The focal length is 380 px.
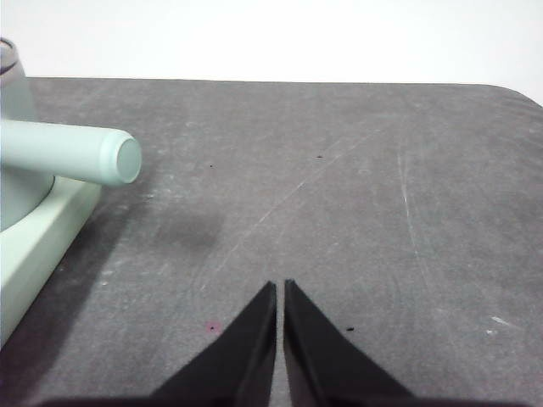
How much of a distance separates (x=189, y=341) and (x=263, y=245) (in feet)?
0.337

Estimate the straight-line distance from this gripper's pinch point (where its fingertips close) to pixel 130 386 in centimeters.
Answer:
14.4

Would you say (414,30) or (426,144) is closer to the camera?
(426,144)

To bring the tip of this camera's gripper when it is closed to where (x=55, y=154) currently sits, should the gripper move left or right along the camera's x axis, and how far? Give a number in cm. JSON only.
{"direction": "left", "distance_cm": 12.0}

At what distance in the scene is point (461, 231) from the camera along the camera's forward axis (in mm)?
342

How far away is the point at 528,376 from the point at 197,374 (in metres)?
0.236

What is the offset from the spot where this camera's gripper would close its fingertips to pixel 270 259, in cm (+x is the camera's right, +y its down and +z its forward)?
(-0.7, 1.6, 18.1)

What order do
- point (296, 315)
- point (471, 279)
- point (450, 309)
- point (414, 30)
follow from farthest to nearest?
1. point (414, 30)
2. point (471, 279)
3. point (450, 309)
4. point (296, 315)

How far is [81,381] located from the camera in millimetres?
216

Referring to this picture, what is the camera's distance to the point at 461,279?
0.957 ft

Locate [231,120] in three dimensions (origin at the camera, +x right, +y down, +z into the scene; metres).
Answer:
(-0.066, -0.114, 0.535)

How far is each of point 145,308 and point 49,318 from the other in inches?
2.35

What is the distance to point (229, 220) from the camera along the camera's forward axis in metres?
0.345

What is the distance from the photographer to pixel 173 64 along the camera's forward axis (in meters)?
0.674

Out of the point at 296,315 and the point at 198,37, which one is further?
the point at 198,37

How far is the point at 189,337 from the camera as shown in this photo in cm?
24.3

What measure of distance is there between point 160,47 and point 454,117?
1.611 feet

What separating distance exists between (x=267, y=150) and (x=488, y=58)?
46.6 centimetres

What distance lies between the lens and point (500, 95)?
0.660m

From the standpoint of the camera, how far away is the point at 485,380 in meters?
0.225

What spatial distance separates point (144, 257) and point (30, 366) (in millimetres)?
103

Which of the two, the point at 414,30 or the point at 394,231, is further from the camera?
the point at 414,30

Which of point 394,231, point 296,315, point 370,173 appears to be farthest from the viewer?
point 370,173

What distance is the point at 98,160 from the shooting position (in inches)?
7.85

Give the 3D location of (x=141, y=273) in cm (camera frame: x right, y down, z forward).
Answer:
(-10.3, 5.3, 28.7)

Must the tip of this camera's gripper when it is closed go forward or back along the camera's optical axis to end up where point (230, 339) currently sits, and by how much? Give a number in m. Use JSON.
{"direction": "back", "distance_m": 0.038}

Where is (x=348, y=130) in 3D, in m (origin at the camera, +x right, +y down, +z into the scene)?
(0.095, -0.098, 0.520)
